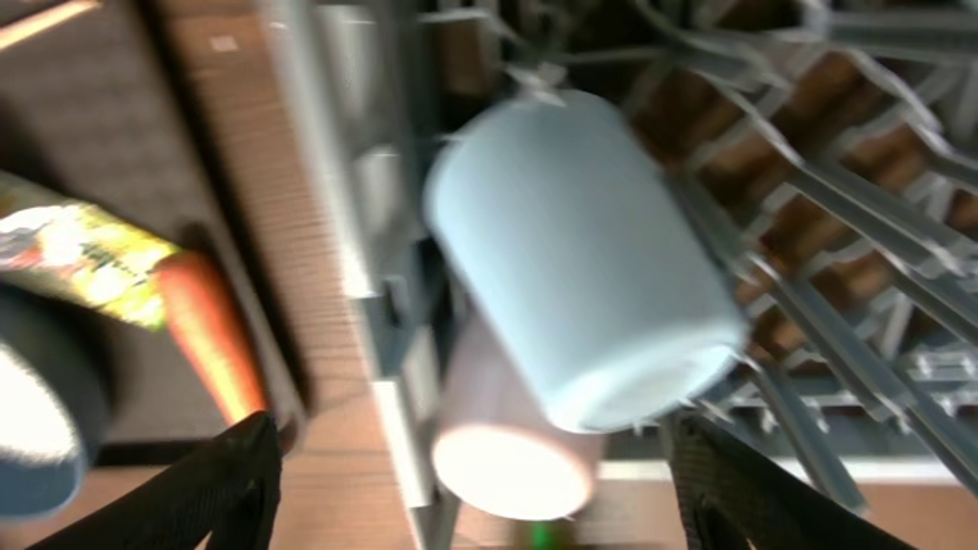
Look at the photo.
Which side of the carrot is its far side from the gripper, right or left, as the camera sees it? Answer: Left
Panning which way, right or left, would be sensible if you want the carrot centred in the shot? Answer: Left
